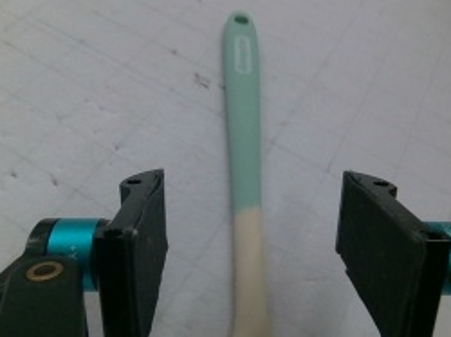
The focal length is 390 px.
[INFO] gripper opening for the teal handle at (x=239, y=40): 1.3 centimeters.
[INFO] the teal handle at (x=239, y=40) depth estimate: 17.6 centimeters.
